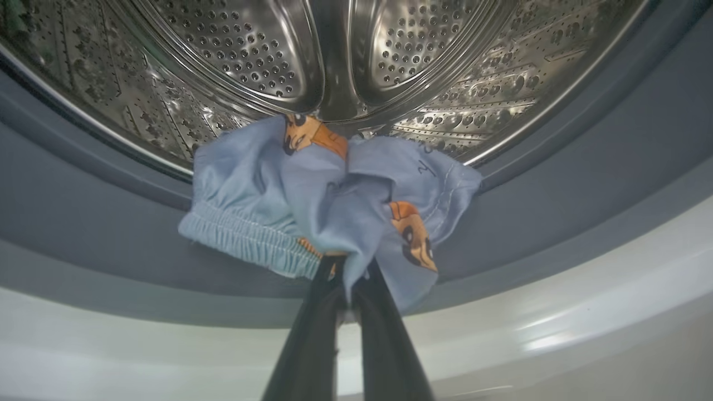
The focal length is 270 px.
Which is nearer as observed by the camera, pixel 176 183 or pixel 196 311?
pixel 196 311

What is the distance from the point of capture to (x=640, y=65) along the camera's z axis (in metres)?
0.117

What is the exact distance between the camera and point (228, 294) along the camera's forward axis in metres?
0.128

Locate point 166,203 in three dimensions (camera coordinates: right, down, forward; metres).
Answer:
(-0.103, -0.006, 0.145)

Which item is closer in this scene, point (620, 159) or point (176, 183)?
point (620, 159)

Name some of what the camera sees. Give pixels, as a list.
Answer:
- grey seal [83, 223]

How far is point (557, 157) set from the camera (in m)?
0.141

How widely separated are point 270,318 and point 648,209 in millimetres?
169

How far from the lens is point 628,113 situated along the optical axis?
0.117 metres

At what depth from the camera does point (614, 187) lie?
0.368 feet

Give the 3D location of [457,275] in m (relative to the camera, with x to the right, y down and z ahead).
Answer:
(0.050, 0.030, 0.134)

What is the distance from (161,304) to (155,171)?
0.083 meters

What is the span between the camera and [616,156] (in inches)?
4.55

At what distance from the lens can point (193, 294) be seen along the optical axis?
11.9cm

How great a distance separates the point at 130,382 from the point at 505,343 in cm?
22.8

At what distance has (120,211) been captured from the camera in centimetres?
12.3

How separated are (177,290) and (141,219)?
43 millimetres
